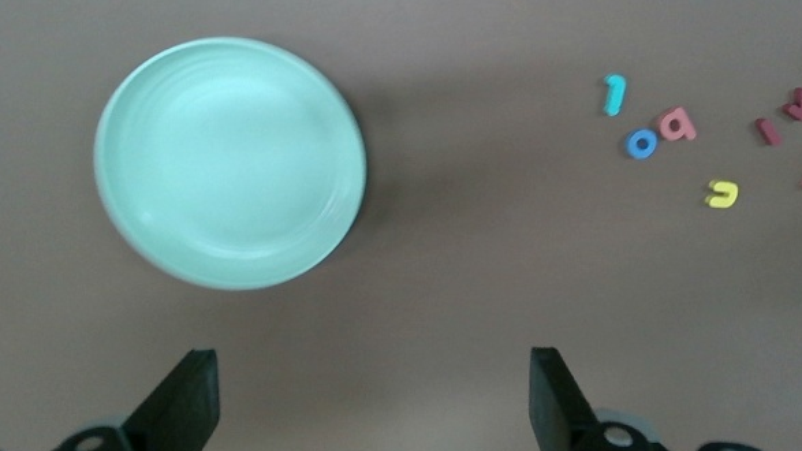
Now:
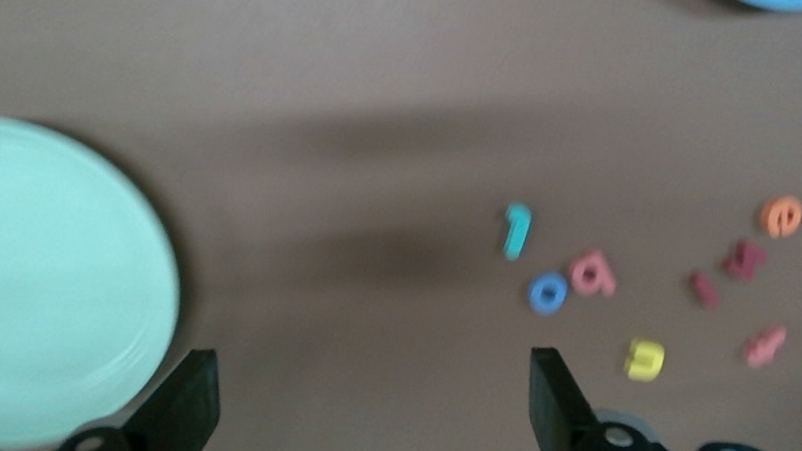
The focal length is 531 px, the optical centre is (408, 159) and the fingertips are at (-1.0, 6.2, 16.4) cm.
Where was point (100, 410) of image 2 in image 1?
[305, 264]
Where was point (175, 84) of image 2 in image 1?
out of view
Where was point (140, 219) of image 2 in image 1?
[334, 105]
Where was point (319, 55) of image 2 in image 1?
out of view
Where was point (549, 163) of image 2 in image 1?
[638, 36]
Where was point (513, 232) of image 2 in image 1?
[611, 97]
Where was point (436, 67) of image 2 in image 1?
out of view
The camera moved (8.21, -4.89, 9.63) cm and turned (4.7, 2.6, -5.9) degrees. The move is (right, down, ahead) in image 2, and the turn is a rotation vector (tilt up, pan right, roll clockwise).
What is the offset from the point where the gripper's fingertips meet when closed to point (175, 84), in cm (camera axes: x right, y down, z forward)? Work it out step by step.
In image 1: out of view, so can't triangulate
Estimated depth ≈ 31.1 cm
Right of the camera = (x - centre x) * depth / focal length = (175 - 408) * 31.1 / 531 = -13.6 cm
Down from the camera = (y - centre y) * depth / focal length = (84 - 159) * 31.1 / 531 = -4.4 cm
From the fingertips = (right, down, depth) - fingertips = (-13.6, -4.4, 31.1) - (-1.0, 6.2, 16.4) = (-12.6, -10.6, 14.7) cm
Between the fingers? no
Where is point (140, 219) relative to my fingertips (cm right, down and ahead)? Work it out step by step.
In image 1: (334, 105)
Lens distortion: small
Corrected for the turn = (334, 105) rotated by (-4.7, -2.6, 5.9) degrees = (314, 140)
Parallax in x = 314 - 140 = 174 px
Pixels from centre = 314 - 408 = -94 px
Depth = (focal length * move right - pixels from centre * move ahead) / parallax = (531 * 8.21 - (-94) * 9.63) / 174 = (4359.51 - (-905.22)) / 174 = 5264.73 / 174 = 30.3 cm
Right of the camera ≈ -15.5 cm
Down from the camera ≈ 3.4 cm
From the fingertips = (right, down, depth) - fingertips = (-15.5, 3.4, 30.3) - (-1.0, 6.2, 16.4) = (-14.5, -2.8, 13.9) cm
Between the fingers? no
